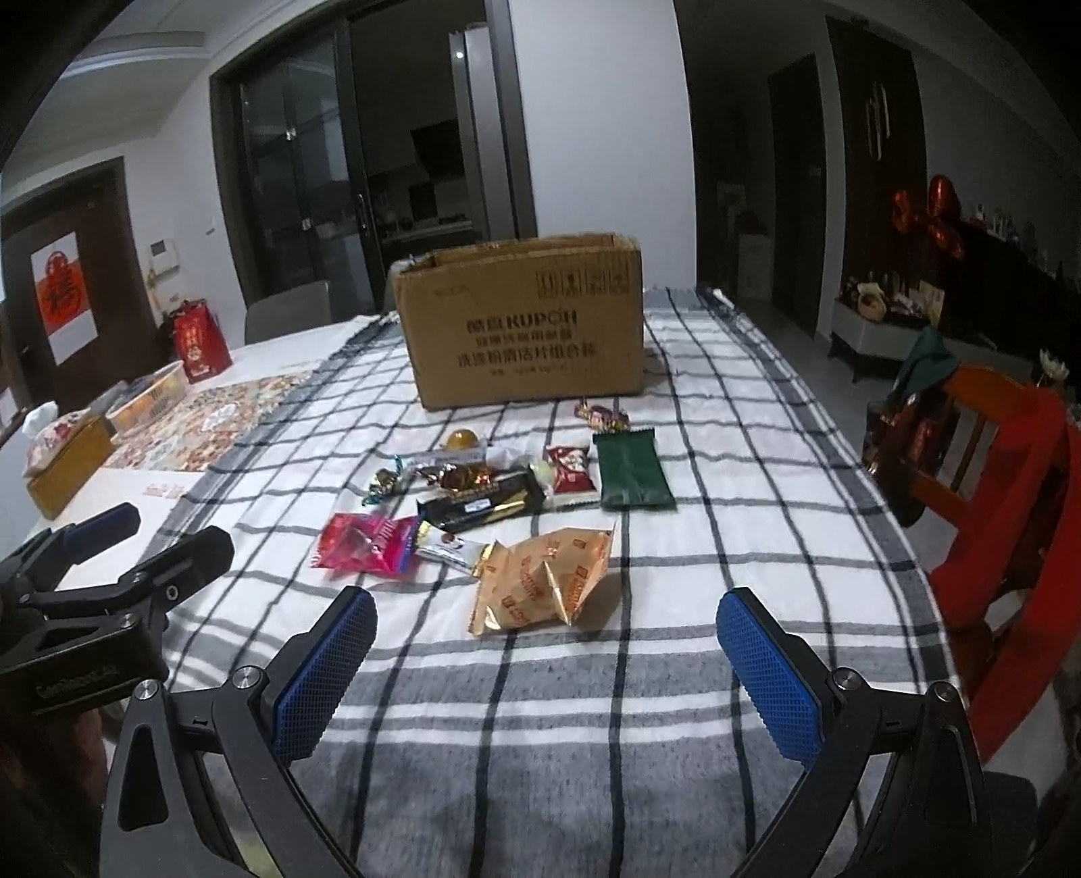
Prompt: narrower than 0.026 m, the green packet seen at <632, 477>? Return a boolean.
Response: false

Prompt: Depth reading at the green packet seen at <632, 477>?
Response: 0.301 m

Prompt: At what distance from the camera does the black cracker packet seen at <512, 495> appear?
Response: 0.295 m

